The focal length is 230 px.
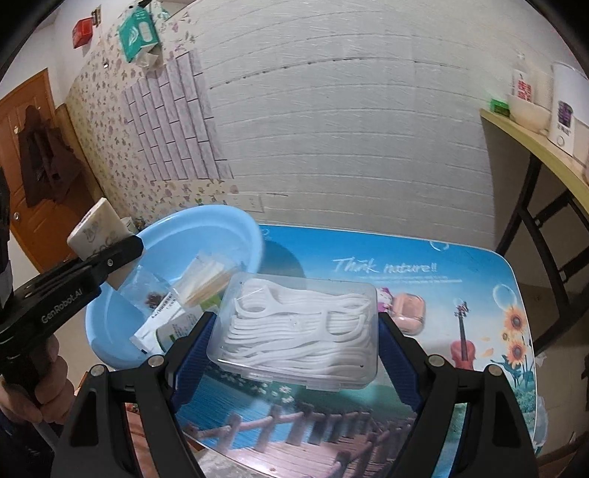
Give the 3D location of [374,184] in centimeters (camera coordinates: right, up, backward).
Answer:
(26.5, 18.5, -71.2)

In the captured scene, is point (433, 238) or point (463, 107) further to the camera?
point (433, 238)

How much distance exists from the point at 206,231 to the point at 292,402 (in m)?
0.258

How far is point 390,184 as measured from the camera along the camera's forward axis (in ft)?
2.260

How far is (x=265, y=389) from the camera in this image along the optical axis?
194 mm

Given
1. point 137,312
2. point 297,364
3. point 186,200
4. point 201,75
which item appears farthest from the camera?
point 186,200

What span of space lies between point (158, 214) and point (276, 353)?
5.212 ft

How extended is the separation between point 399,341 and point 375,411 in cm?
14.8

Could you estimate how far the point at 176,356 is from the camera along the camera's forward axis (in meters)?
0.071

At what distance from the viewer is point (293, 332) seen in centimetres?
10.0

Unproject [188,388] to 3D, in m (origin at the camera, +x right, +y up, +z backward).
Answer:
(-0.041, -0.057, -0.067)

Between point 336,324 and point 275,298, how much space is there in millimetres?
33

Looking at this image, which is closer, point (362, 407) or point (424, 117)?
point (362, 407)

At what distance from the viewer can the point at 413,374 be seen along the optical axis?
6.1cm

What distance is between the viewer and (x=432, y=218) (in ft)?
2.273

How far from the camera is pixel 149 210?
54.43 inches

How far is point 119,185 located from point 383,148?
1766mm

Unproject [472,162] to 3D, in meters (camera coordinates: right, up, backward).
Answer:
(0.538, 0.242, -0.507)

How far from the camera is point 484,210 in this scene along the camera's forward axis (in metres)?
0.575

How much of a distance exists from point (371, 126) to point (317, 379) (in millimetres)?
676

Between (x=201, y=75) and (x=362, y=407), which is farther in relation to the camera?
(x=201, y=75)

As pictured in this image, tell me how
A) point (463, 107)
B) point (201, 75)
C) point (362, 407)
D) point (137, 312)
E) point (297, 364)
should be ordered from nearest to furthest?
1. point (297, 364)
2. point (362, 407)
3. point (137, 312)
4. point (463, 107)
5. point (201, 75)

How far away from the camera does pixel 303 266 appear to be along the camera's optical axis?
0.328m
